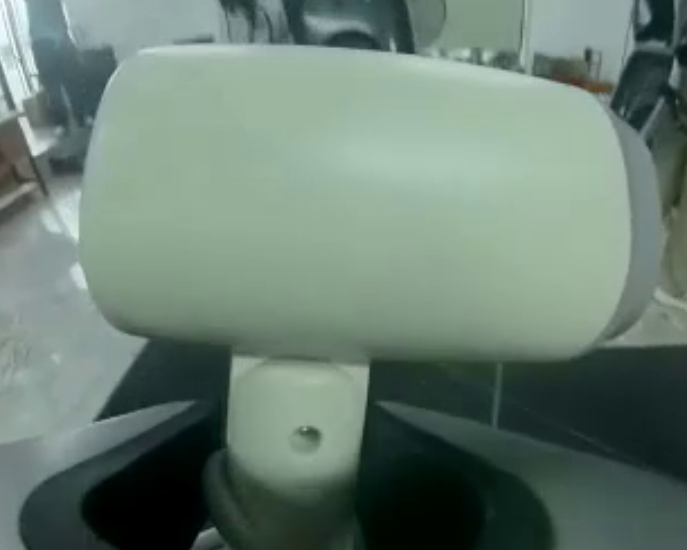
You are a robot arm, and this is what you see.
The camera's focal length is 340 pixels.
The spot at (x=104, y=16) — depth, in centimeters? 296.9
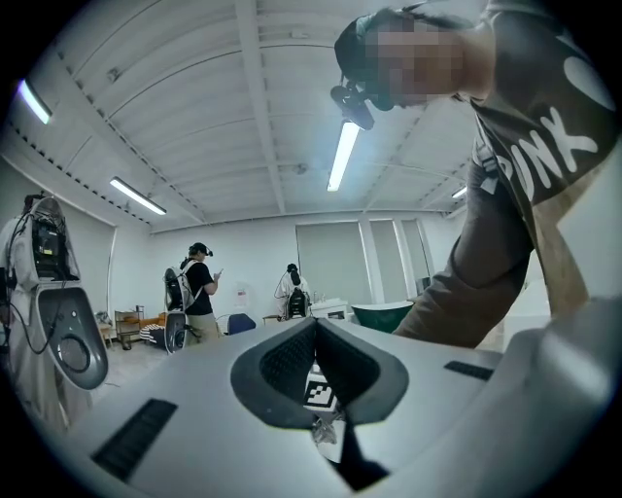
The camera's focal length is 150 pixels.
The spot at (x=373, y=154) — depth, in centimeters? 192.8
